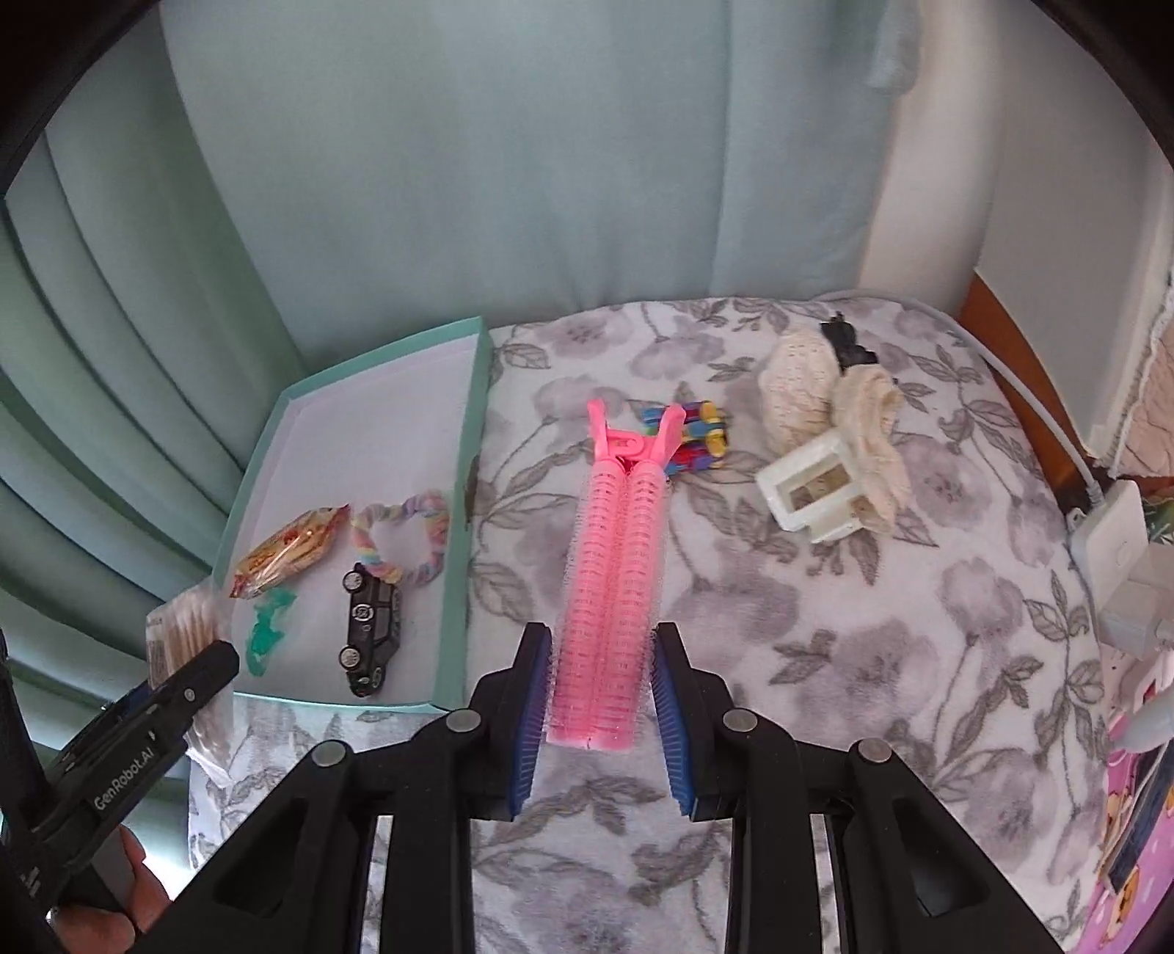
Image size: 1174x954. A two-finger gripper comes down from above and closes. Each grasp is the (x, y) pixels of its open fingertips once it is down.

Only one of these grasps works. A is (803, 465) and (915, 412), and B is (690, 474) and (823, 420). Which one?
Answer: A

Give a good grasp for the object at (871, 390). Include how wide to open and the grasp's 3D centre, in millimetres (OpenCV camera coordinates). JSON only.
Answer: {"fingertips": [[822, 387], [933, 482]], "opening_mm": 78, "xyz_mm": [142, -43, 192]}

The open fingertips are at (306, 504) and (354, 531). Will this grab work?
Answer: No

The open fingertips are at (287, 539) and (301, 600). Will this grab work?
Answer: Yes

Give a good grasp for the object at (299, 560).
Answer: [[244, 607], [293, 640]]

